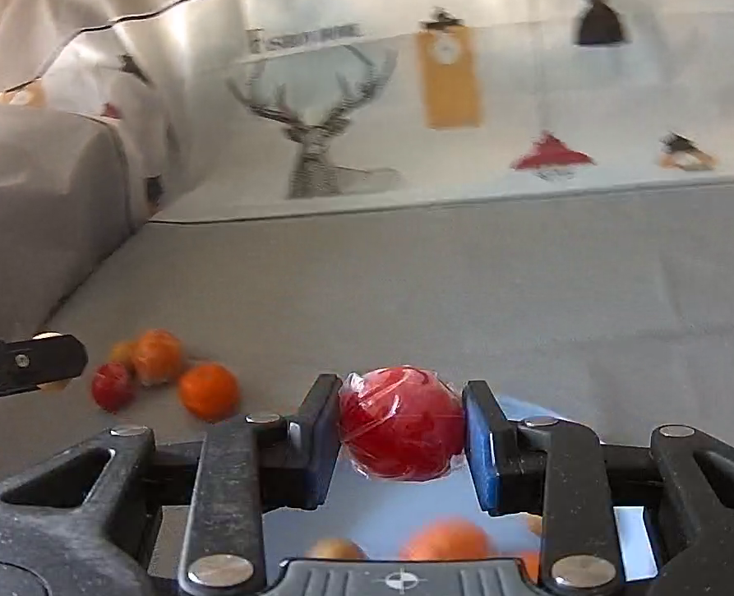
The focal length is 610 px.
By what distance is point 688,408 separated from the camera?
0.32 metres

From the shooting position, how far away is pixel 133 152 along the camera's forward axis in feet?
1.92

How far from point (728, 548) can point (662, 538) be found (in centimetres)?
2.2

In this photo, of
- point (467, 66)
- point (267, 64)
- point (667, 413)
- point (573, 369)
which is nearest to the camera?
point (667, 413)

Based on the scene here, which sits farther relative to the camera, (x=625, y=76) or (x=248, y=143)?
(x=248, y=143)

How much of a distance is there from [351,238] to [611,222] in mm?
228

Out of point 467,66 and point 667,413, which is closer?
point 667,413

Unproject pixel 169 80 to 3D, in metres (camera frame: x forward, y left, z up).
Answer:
(0.673, 0.236, 0.251)

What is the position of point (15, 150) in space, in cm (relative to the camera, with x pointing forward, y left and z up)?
(49.8, 33.0, 13.0)

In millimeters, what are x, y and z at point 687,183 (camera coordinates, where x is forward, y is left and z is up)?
(507, -293, 101)

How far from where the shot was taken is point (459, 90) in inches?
24.53

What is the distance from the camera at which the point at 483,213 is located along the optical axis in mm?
542

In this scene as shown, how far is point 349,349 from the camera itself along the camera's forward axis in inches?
17.01

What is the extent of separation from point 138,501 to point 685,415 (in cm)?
31.8

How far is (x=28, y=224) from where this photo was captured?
0.47m

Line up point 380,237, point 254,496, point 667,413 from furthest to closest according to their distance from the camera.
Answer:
point 380,237, point 667,413, point 254,496

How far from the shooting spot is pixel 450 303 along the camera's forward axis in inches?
17.74

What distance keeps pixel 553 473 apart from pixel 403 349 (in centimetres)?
34.0

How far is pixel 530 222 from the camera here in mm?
515

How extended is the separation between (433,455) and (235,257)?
0.46 m

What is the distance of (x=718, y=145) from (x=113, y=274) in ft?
2.00

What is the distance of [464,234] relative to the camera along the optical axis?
52.1cm

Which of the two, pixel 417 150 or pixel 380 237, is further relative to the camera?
pixel 417 150
